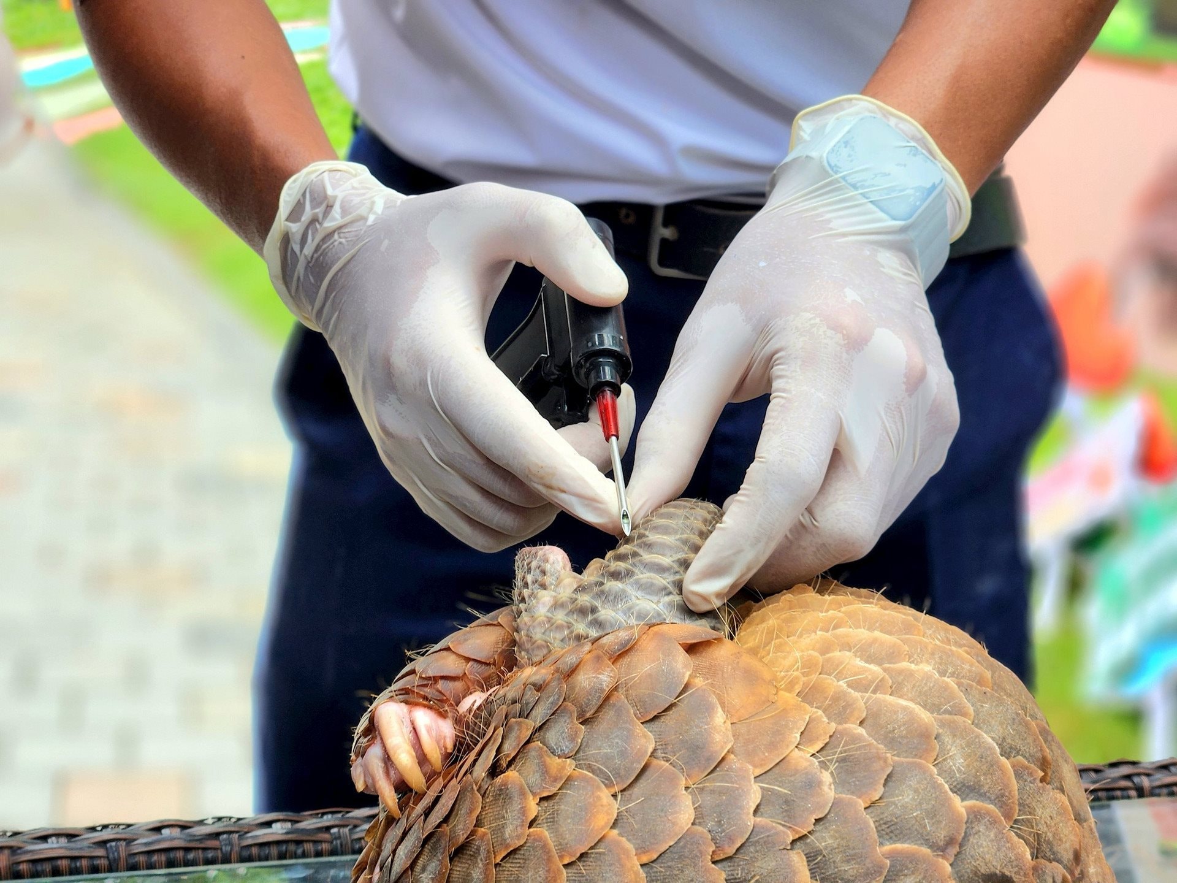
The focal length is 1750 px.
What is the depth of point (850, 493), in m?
0.699
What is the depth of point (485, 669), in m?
0.665
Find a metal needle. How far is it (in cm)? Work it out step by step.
Pixel: (619, 484)
Opposite edges: (612, 436), (626, 536)
Apparent size = sqrt((626 - 612)^2 + (536 - 436)^2) = 101 px
Actual size ≈ 3.9 cm
Depth = focal length * actual size / apparent size = 1750 * 3.9 / 101 = 67.6 cm
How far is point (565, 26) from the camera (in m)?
0.830
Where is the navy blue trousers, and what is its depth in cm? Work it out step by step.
Pixel: (431, 577)
Opposite edges: (272, 595), (1049, 406)
Apparent size = sqrt((1049 - 272)^2 + (595 - 406)^2) = 800 px
Actual size ≈ 41.2 cm
Depth = focal length * actual size / apparent size = 1750 * 41.2 / 800 = 90.1 cm
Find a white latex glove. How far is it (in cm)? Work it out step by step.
Pixel: (817, 353)
Opposite edges: (721, 601), (891, 110)
Apparent size = sqrt((891 - 721)^2 + (601 - 110)^2) = 520 px
Actual size ≈ 21.2 cm
Depth = focal length * actual size / apparent size = 1750 * 21.2 / 520 = 71.3 cm
